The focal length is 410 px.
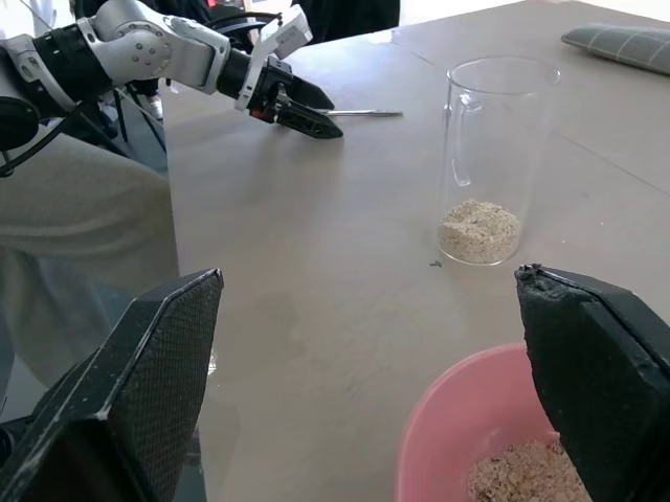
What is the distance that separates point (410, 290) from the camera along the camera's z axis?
292 mm

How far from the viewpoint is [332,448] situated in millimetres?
216

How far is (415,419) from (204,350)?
9.9cm

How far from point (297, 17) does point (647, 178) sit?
0.355 m

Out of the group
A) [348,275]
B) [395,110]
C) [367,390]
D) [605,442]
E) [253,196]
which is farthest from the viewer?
[395,110]

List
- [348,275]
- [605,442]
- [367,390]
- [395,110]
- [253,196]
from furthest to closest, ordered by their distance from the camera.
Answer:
1. [395,110]
2. [253,196]
3. [348,275]
4. [367,390]
5. [605,442]

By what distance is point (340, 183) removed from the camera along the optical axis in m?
0.401

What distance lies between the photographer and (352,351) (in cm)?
25.9

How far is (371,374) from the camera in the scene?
0.807 feet

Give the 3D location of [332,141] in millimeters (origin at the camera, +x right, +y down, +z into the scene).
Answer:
(2, -122, 467)

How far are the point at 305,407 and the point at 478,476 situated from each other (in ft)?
0.314

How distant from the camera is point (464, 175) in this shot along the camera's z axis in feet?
0.918

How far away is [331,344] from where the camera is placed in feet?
0.868

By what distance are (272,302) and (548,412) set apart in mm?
228

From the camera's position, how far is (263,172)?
0.431 meters

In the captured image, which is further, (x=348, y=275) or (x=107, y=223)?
(x=107, y=223)

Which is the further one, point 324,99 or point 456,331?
point 324,99

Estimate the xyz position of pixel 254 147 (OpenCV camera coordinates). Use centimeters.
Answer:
(-8.6, -11.7, 47.4)

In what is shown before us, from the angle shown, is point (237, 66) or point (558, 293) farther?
point (237, 66)

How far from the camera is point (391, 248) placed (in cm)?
32.7

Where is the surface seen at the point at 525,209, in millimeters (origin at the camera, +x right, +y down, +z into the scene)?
(142, -29, 300)

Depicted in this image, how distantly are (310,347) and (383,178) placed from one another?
0.200 metres

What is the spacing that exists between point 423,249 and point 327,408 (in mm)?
147
